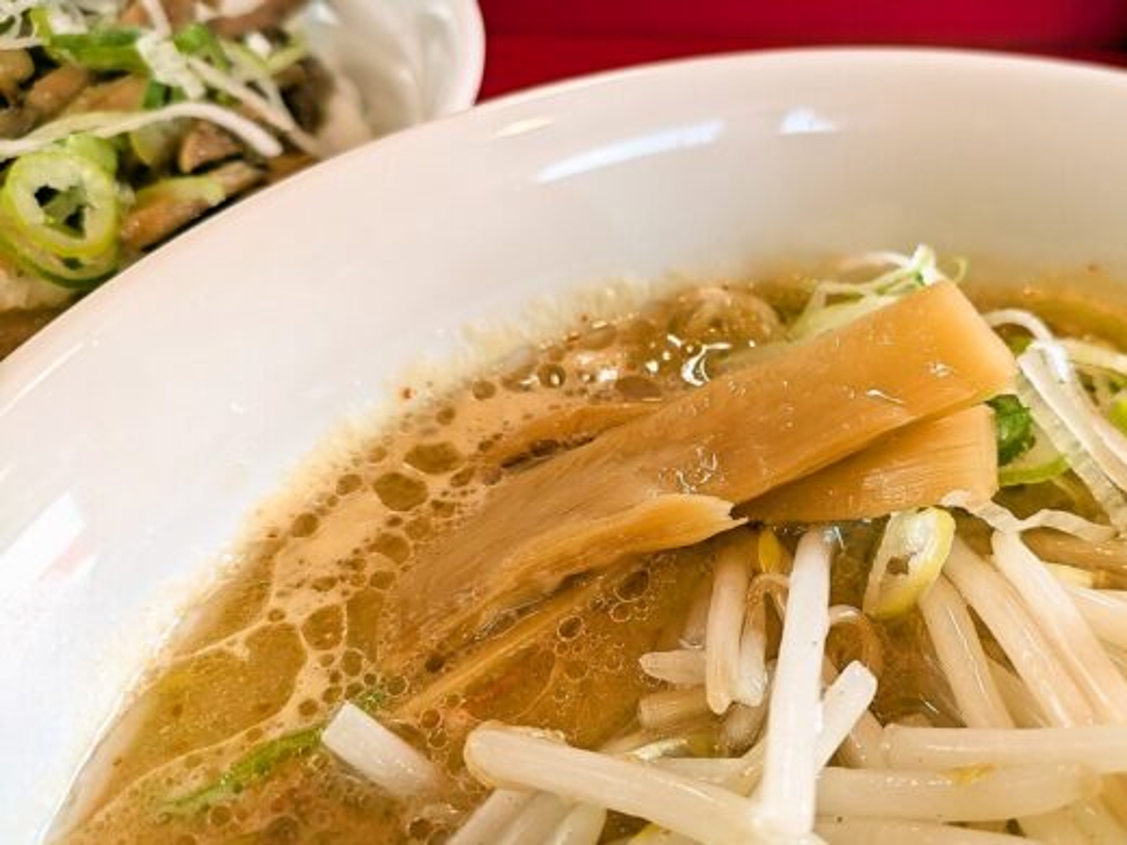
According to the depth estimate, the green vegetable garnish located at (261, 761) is 19 cm from the camera.
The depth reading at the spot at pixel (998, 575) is 19 cm.
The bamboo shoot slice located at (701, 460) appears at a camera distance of 20 cm.
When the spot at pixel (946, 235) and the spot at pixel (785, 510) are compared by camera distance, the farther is the spot at pixel (946, 235).
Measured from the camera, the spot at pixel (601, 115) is 22 cm away.
